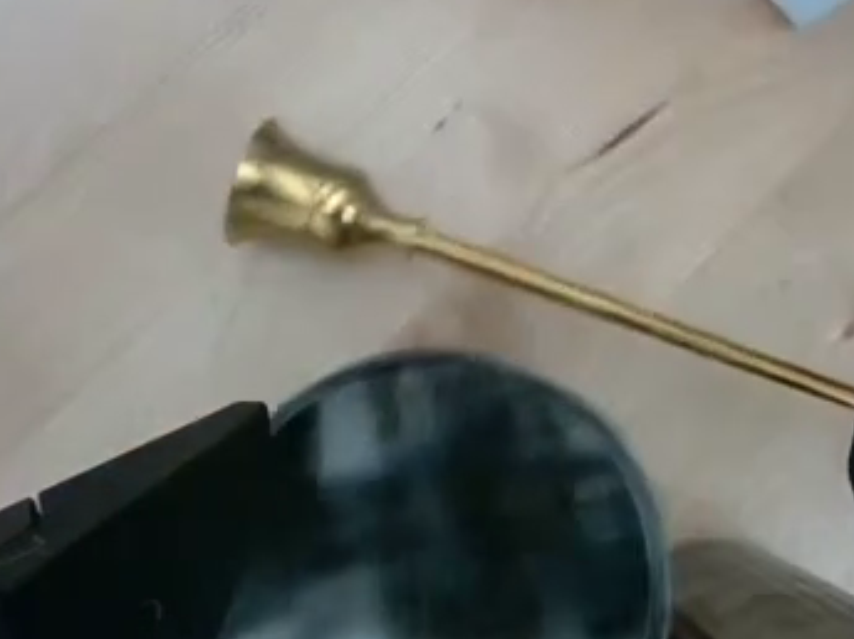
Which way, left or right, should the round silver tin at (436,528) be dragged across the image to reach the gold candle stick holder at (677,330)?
right
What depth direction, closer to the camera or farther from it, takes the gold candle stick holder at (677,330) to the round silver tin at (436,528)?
closer
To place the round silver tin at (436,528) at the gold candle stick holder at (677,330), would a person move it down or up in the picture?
up
